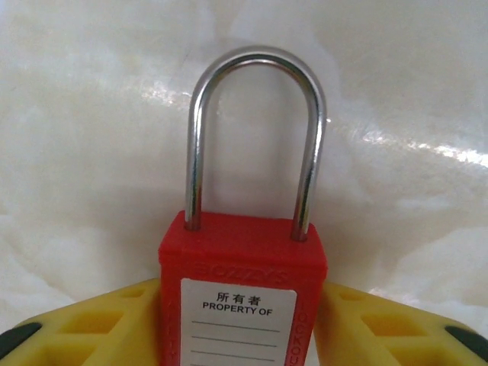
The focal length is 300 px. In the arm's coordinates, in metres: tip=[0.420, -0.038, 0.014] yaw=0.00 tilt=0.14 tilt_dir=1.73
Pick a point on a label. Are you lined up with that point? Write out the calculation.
Label: pixel (238, 316)
Spot straight below the gripper: (241, 294)
Error right in the picture ≈ 0.000 m
Error up in the picture ≈ 0.008 m, after correcting for the viewing angle (in raw pixels, the point is below the landing spot)
Picture right, in the arm's axes = (cos(yaw), sin(yaw)) = (cos(0.00), sin(0.00)) = (1.000, 0.000)
Picture up, in the arm's axes = (-sin(yaw), cos(yaw)) = (0.000, 1.000)
Move = error right · picture right + error up · picture up = 0.000 · (1.000, 0.000) + 0.008 · (0.000, 1.000) = (0.000, 0.008) m
Goal = tip + move = (0.420, -0.038) + (0.000, 0.008) = (0.420, -0.030) m
Length of the move = √(0.000² + 0.008²) = 0.008 m
Lined up (within 0.02 m)? 0.008 < 0.02, so yes
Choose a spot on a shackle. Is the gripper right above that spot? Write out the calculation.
Shackle: pixel (255, 137)
Spot straight below the gripper: (241, 294)
Error right in the picture ≈ 0.004 m
Error up in the picture ≈ 0.049 m
Picture right, in the arm's axes = (cos(yaw), sin(yaw)) = (cos(0.00), sin(0.00)) = (1.000, 0.000)
Picture up, in the arm's axes = (-sin(yaw), cos(yaw)) = (0.000, 1.000)
Move = error right · picture right + error up · picture up = 0.004 · (1.000, 0.000) + 0.049 · (0.000, 1.000) = (0.004, 0.049) m
Goal = tip + move = (0.420, -0.038) + (0.004, 0.049) = (0.424, 0.011) m
Length of the move = √(0.004² + 0.049²) = 0.049 m
Lined up (within 0.02 m)? 0.049 ≥ 0.02, so no
